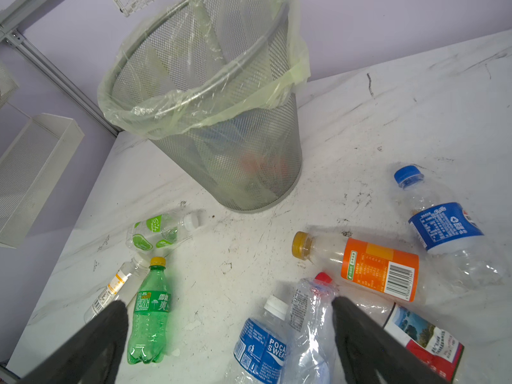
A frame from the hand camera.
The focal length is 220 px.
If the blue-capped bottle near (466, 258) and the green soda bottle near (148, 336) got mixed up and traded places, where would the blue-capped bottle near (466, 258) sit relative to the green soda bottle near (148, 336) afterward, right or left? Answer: Left.
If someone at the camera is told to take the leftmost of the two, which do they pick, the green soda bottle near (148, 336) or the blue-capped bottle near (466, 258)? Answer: The green soda bottle.
